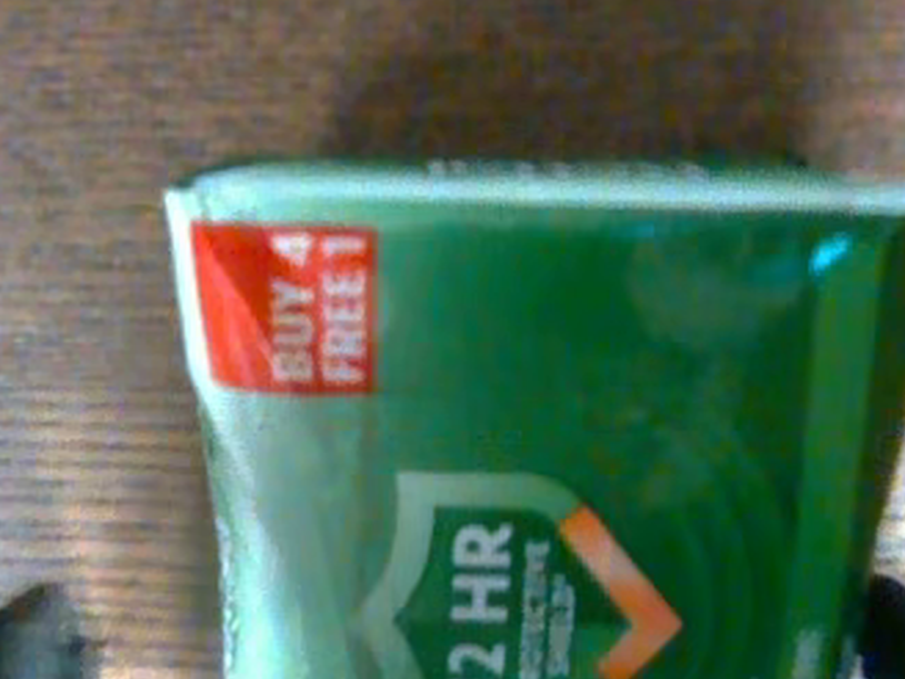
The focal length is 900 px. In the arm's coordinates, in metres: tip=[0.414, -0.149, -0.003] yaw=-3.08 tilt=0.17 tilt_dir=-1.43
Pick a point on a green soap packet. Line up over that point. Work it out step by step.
Green soap packet: pixel (553, 368)
Going straight down, the gripper lands at: (424, 606)
Offset right in the image: about 0.009 m
Offset up in the image: about 0.038 m
Image right, in the arm's axes = (cos(yaw), sin(yaw)) = (cos(-3.08), sin(-3.08)) = (-0.998, -0.062)
Image up, in the arm's axes = (-sin(yaw), cos(yaw)) = (0.062, -0.998)
Move = offset right * image right + offset up * image up = 0.009 * (-0.998, -0.062) + 0.038 * (0.062, -0.998) = (-0.007, -0.038) m
New position = tip + move = (0.414, -0.149) + (-0.007, -0.038) = (0.407, -0.187) m
Length of the move = sqrt((-0.007)^2 + (-0.038)^2) = 0.039 m
Lined up already (within 0.02 m)? 0.039 >= 0.02, so no
